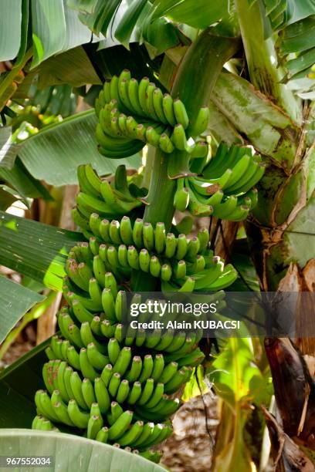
The banana bunch at (97, 337) has a width of 0.3 meters.
